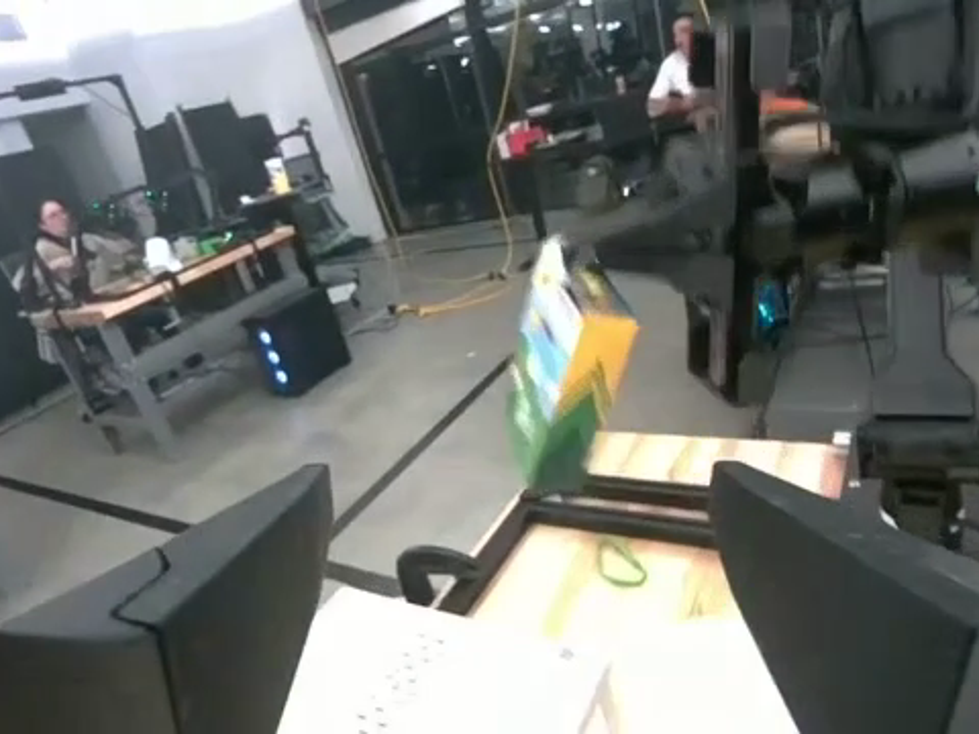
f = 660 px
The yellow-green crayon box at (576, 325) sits 169 millimetres from the gripper's fingertips.
